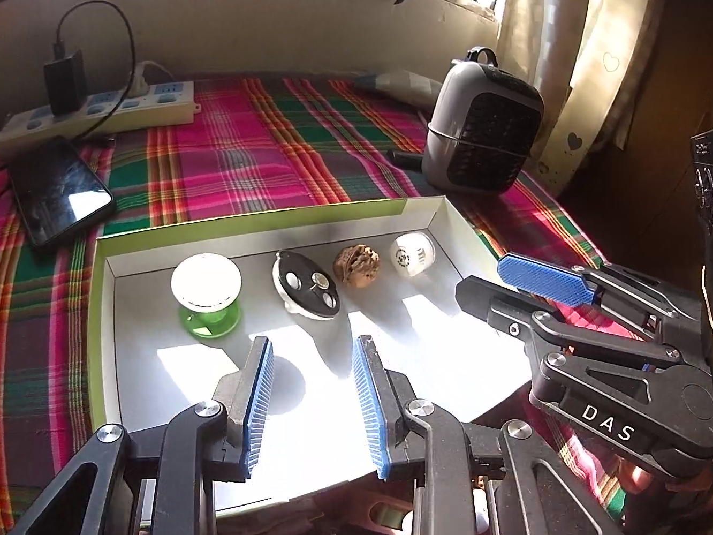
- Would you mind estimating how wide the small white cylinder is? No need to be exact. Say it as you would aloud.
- Three centimetres.
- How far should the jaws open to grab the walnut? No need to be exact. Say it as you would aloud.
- Three centimetres.
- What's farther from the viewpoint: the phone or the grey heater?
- The grey heater.
